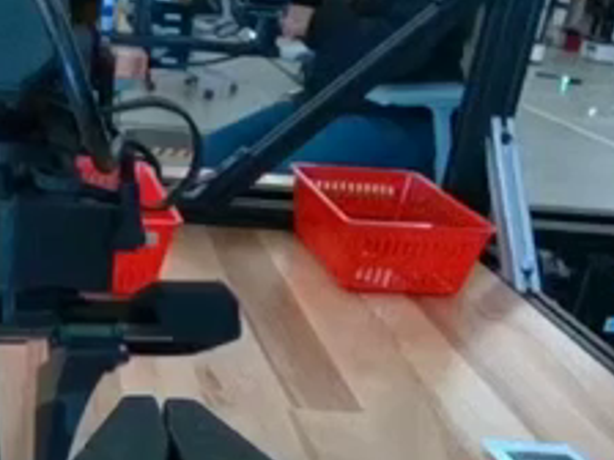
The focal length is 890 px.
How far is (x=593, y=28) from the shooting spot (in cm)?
402.4

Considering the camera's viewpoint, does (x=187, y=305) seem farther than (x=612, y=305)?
No

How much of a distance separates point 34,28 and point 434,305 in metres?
0.433

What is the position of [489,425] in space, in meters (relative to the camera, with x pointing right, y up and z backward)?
(0.096, -0.108, -0.515)

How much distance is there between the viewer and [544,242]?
0.831m

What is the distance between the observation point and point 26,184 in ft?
1.047

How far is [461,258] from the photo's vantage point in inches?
27.10

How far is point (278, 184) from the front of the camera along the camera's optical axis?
2.688 feet

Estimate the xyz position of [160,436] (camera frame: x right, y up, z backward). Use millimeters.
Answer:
(-15, -21, -90)

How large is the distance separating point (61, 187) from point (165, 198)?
0.333m

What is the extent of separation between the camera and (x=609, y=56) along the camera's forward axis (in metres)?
4.080

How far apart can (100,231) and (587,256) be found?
610 mm

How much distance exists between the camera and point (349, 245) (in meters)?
0.657

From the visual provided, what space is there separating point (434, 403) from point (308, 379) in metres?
0.071

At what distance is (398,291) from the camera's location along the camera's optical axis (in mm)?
687

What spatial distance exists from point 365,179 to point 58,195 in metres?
0.492

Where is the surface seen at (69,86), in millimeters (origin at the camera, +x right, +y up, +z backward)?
(-86, 53, -317)

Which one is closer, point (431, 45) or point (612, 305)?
point (431, 45)

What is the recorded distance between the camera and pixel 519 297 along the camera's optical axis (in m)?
0.723

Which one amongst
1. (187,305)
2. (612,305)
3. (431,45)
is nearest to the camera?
(187,305)

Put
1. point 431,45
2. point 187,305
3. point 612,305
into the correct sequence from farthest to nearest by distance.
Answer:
point 612,305, point 431,45, point 187,305

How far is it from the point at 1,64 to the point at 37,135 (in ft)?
0.108
